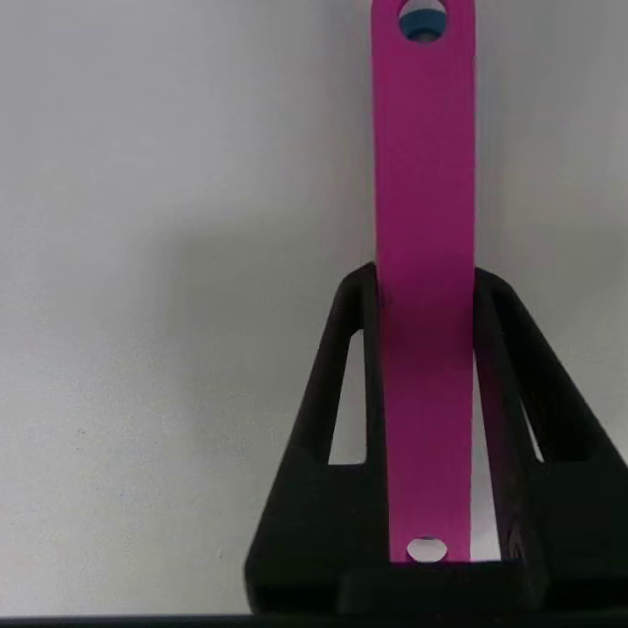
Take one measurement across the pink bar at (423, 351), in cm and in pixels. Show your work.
Physical size ≈ 10.2 cm
Edge pixels: (423, 42), (423, 535)
Apparent size = 535 - 42 = 493 px
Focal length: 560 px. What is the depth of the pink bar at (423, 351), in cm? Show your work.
Distance from the camera = focal length * physical size / apparent size = 560 * 10.2 / 493 = 11.6 cm
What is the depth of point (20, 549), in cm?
13.5
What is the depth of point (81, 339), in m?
0.126
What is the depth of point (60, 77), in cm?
11.6
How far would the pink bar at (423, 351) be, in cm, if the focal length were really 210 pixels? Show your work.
Distance from the camera = focal length * physical size / apparent size = 210 * 10.2 / 493 = 4.3 cm
